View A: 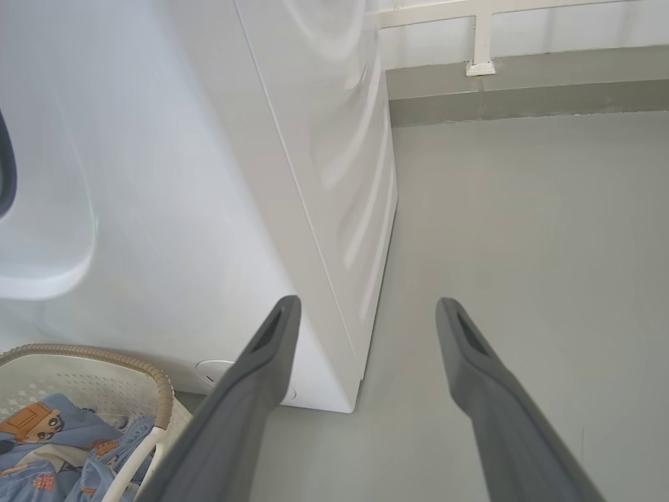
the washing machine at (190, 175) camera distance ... 0.171 m
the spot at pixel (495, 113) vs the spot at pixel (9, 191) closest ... The spot at pixel (9, 191)
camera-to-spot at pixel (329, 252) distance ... 0.284 m
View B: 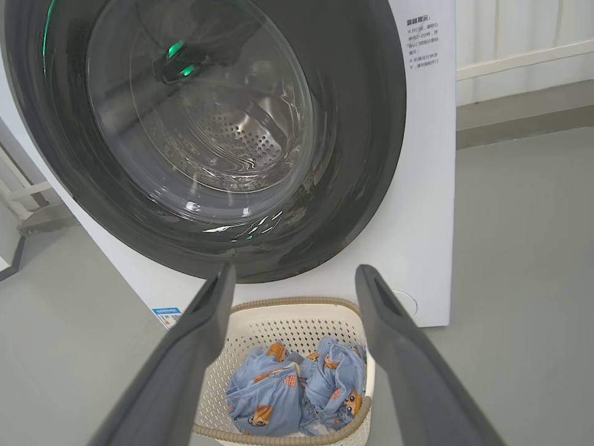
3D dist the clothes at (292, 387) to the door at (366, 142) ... 0.364 m
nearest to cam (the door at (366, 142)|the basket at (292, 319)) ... The door
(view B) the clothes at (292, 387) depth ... 0.455 m
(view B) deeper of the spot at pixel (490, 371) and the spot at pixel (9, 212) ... The spot at pixel (9, 212)
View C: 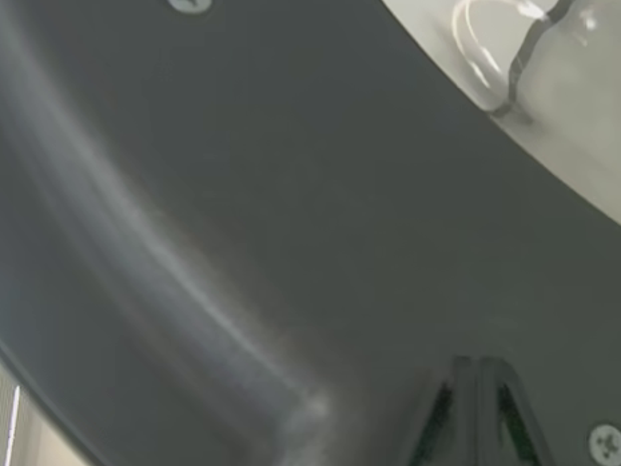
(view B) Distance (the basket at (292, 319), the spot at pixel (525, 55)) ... 1.152 m
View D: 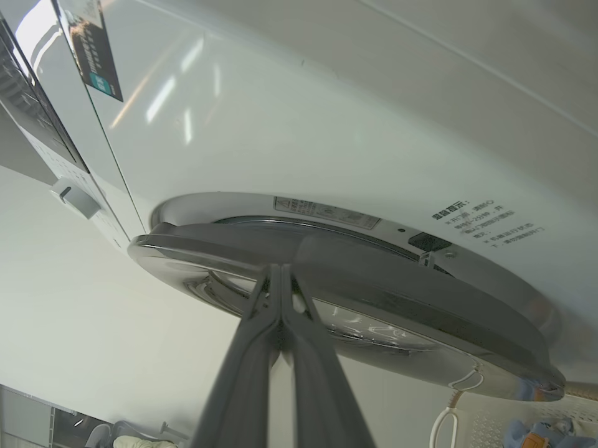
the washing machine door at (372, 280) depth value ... 0.182 m
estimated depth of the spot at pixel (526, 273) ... 0.188 m
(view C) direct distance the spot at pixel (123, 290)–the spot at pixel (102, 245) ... 0.008 m
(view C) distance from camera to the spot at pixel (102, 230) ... 0.118 m
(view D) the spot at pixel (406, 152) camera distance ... 0.141 m
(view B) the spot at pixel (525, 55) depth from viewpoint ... 1.008 m
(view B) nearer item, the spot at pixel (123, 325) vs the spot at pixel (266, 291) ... The spot at pixel (266, 291)
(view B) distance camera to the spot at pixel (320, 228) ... 0.397 m
